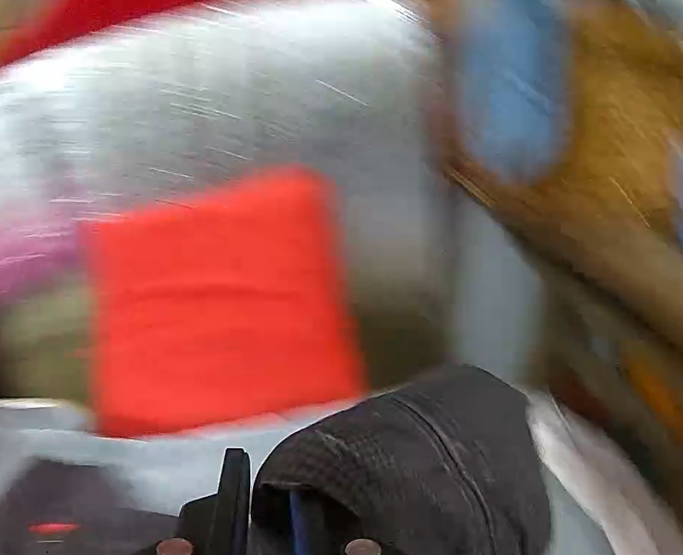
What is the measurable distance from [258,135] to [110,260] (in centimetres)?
32.8

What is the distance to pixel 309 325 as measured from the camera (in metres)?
0.658

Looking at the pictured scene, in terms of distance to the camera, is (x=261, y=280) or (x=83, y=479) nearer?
(x=83, y=479)

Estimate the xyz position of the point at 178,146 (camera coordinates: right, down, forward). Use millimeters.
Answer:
(-269, -231, 728)

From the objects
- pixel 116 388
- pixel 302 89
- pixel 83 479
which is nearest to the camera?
pixel 83 479

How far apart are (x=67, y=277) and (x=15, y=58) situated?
0.461 meters

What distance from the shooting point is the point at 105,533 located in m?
0.351

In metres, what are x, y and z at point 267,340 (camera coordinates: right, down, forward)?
(-0.105, 0.089, 0.640)

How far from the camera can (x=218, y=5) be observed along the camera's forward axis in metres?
0.646

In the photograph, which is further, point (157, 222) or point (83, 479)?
point (157, 222)

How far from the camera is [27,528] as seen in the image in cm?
33.5

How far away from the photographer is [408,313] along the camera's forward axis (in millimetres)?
905

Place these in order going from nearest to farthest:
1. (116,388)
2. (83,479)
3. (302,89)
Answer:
1. (83,479)
2. (116,388)
3. (302,89)

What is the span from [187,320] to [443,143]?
1.738ft

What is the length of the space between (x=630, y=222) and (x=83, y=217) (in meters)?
0.840

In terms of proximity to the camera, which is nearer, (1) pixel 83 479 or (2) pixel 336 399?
(1) pixel 83 479

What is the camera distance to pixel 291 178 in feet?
2.427

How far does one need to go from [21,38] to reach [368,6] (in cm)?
62.9

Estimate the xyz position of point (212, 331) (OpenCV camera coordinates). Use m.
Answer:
(-0.185, 0.077, 0.638)

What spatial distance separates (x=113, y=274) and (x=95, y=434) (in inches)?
11.88

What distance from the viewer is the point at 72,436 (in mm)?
452

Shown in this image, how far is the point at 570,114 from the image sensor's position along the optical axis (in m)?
0.427

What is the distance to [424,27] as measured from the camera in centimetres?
69.0
